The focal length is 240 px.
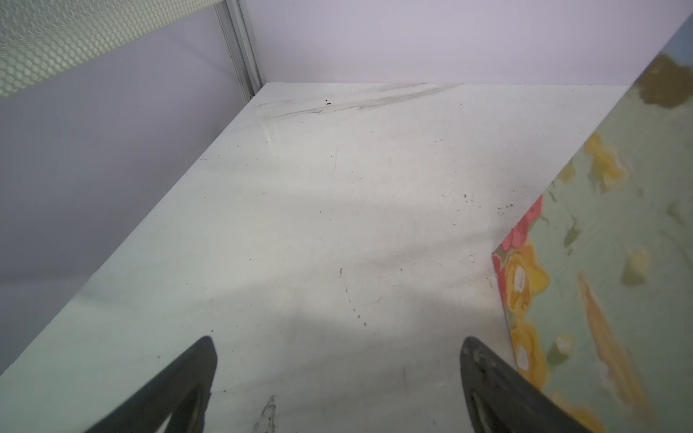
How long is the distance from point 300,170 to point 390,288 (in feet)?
0.499

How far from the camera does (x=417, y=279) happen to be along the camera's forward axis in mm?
172

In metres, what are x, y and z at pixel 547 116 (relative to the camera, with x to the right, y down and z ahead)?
(0.241, -0.105, 0.281)

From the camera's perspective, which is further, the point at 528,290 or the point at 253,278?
the point at 253,278

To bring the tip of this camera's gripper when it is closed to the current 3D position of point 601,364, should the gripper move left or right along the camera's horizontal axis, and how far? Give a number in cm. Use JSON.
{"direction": "right", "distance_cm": 9.4}

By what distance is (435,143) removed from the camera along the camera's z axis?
269 millimetres

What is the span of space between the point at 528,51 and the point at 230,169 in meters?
0.421

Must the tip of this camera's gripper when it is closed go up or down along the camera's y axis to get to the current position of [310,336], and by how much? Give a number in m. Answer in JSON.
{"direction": "down", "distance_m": 0.023}

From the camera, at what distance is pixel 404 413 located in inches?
4.98

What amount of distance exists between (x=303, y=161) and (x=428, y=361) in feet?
0.685

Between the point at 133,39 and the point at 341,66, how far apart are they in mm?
323

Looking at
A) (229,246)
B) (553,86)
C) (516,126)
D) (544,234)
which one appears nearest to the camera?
(544,234)

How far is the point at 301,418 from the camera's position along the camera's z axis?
0.425ft

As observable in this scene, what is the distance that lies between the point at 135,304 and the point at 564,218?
0.899 feet

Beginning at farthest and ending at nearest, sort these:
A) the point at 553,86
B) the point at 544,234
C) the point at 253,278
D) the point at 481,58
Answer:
the point at 481,58, the point at 553,86, the point at 253,278, the point at 544,234

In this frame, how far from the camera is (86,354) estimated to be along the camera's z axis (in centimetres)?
16.2

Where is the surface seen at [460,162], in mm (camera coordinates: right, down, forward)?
(122, -48, 245)

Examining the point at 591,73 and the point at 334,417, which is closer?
the point at 334,417

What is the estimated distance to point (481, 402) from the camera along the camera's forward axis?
0.270 ft

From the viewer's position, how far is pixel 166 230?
227 mm

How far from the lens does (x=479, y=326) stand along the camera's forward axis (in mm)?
149

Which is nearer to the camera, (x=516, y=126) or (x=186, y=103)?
(x=516, y=126)

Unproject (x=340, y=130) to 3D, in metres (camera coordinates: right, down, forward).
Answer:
(0.001, -0.097, 0.304)

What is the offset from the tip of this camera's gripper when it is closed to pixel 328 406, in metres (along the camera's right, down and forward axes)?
(-0.006, 0.047, 0.038)

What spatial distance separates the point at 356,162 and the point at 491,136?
15.2 cm

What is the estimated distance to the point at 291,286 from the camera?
0.178m

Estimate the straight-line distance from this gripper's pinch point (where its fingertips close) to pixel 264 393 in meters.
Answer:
0.076
